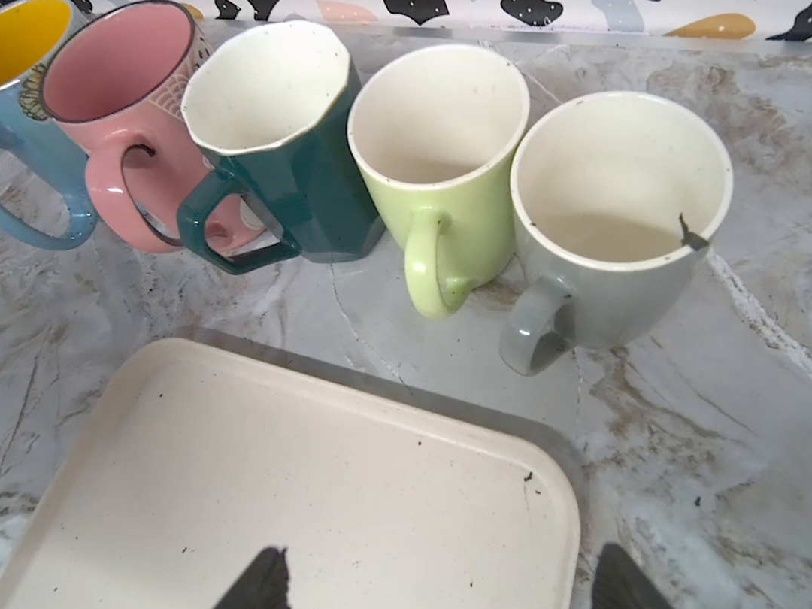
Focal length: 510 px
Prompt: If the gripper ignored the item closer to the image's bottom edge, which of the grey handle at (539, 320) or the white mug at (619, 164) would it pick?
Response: the white mug

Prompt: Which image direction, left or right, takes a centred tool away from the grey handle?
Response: left

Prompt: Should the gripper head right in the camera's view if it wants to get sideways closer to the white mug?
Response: yes

